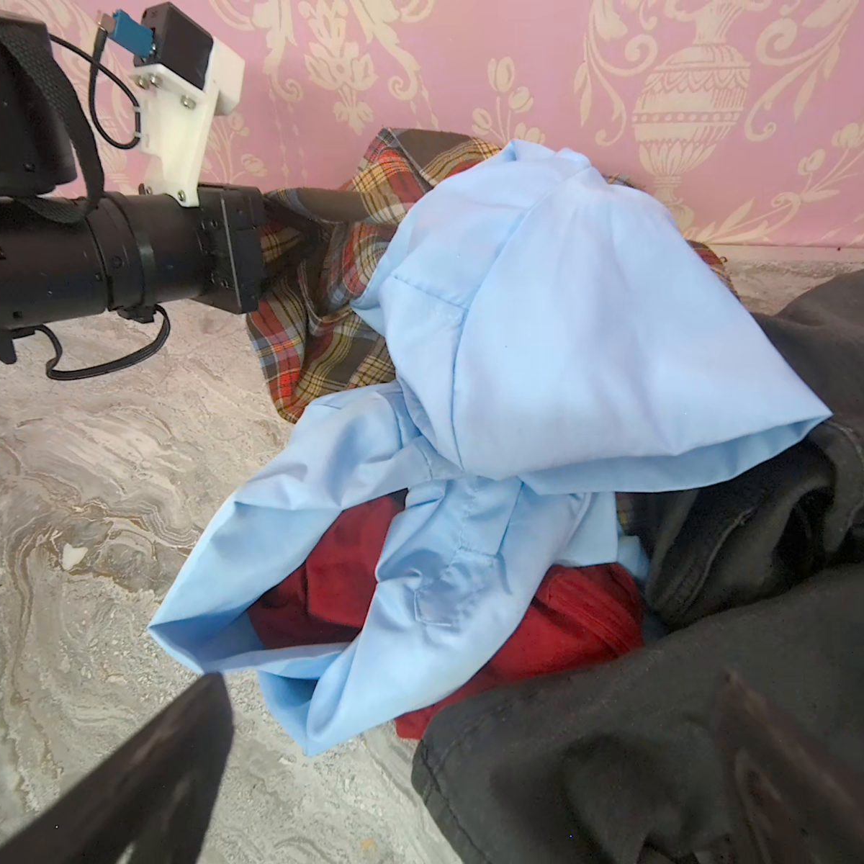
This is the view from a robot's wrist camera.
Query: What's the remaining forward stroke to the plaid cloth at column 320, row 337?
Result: around 313 millimeters
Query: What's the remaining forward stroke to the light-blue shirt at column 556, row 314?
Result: around 155 millimeters
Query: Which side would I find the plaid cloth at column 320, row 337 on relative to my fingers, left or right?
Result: left
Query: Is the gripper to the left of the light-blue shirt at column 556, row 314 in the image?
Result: yes
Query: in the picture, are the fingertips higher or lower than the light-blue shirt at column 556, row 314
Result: lower
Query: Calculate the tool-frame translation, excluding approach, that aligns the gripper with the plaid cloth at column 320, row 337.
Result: left 110 millimeters / down 30 millimeters
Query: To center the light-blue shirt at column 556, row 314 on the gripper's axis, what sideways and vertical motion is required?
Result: right 45 millimeters / up 29 millimeters
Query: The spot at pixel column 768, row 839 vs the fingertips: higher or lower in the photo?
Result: lower
